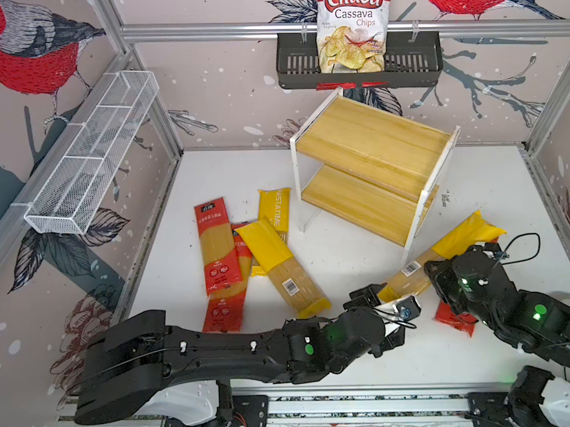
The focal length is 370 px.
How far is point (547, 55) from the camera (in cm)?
102.8
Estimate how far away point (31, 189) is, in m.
0.664
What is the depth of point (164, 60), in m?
1.026
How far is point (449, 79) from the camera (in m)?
1.089
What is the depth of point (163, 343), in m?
0.453
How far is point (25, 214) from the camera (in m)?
0.634
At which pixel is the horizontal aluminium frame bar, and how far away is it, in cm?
(501, 24), 94.2 cm
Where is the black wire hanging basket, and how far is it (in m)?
(409, 57), 0.966 m
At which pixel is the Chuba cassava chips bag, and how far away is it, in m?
(354, 3), 0.851 m
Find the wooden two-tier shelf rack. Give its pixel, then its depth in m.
(374, 170), 0.737 m
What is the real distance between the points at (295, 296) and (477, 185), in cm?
64.5
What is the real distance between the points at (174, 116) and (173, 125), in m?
0.041
